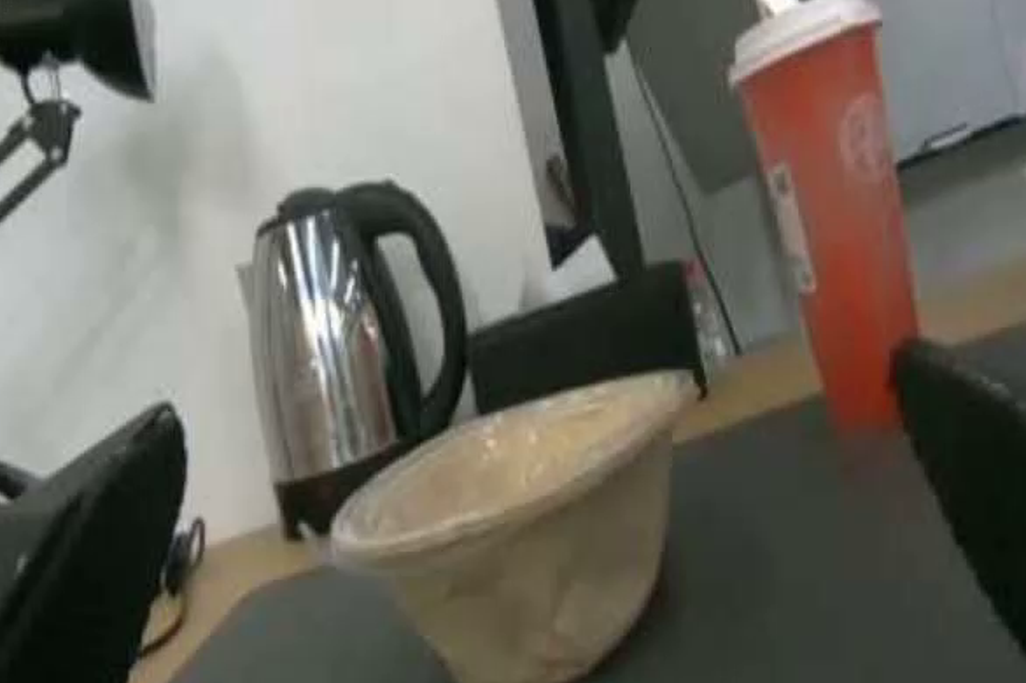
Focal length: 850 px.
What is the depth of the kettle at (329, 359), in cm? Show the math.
Real size ≈ 19.5 cm
Edges: (255, 370), (464, 340)
Apparent size = √((464 − 255)² + (370 − 340)²) = 211 px
Depth = focal length × real size / apparent size = 850 × 19.5 / 211 = 78.6 cm
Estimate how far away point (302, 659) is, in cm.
46.5
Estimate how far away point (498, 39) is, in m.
0.885
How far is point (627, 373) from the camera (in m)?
0.755
